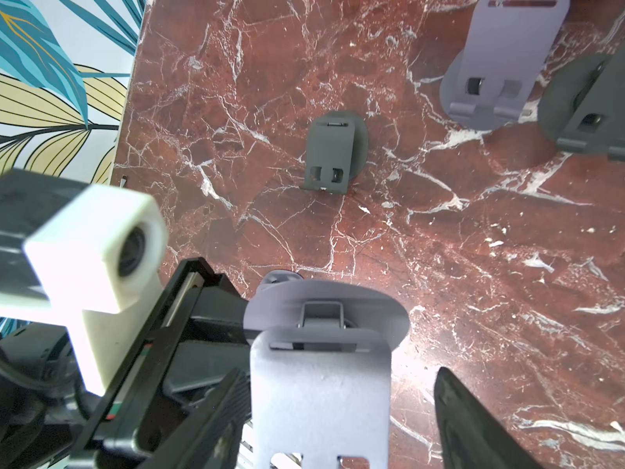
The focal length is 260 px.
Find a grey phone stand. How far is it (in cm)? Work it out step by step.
Pixel: (493, 70)
Endpoints: (466, 41), (538, 73)
Size in pixels = sqrt((538 - 466)^2 + (73 - 41)^2) = 79 px
Real size ≈ 6.1 cm
Distance = focal length * real size / size in pixels = 260 * 6.1 / 79 = 20.1 cm
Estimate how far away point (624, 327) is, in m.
0.24
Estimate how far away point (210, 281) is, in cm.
18.0
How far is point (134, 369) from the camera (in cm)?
12.3
